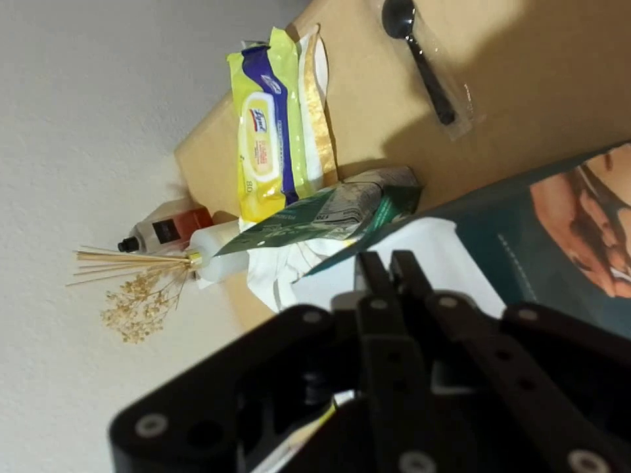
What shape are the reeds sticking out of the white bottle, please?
Long, thin and straight
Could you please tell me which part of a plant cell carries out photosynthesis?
The chloroplast
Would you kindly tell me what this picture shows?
A black gripper is in front of a tan surface holding a wrapped black spoon, a yellow pack of wipes, a green packet, a dark printed item with a picture of hands, and bottles, one of which has reeds in it.
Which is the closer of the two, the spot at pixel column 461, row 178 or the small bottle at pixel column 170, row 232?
the spot at pixel column 461, row 178
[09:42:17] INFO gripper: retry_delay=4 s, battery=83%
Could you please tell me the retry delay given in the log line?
The retry delay is 4 seconds.
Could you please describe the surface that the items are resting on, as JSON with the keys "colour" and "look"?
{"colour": "tan", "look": "flat and smooth"}
